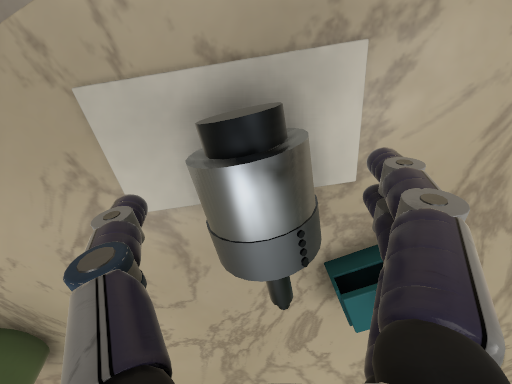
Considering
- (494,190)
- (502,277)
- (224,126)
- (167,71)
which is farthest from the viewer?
(502,277)

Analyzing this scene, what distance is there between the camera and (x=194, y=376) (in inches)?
18.47

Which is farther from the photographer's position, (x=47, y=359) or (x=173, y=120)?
(x=47, y=359)

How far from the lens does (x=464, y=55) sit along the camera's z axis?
0.198 meters

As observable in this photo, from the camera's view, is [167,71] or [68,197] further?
[68,197]

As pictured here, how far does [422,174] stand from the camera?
0.086m

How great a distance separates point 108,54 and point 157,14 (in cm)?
5.5

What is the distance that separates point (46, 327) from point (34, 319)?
2.5 centimetres

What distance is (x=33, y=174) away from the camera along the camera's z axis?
0.233 meters

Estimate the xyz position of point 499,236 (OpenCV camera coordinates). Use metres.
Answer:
(0.356, 0.065, 0.310)

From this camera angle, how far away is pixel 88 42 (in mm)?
180

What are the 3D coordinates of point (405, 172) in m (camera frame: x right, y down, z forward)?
(0.062, -0.008, 0.087)

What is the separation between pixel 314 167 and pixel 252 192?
12.6 centimetres

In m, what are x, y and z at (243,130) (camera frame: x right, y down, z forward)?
(-0.008, -0.039, 0.135)

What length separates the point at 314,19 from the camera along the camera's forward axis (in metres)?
0.180

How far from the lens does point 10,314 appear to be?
342 millimetres

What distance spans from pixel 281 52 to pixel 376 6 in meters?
0.085

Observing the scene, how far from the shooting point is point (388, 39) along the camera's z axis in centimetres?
18.9

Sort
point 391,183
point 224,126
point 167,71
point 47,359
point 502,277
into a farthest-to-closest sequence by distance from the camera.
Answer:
1. point 47,359
2. point 502,277
3. point 167,71
4. point 224,126
5. point 391,183

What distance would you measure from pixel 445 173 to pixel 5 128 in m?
0.481

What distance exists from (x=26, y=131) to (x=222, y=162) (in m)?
0.223

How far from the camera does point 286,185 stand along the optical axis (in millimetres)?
141

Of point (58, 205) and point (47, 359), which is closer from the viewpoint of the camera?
point (58, 205)
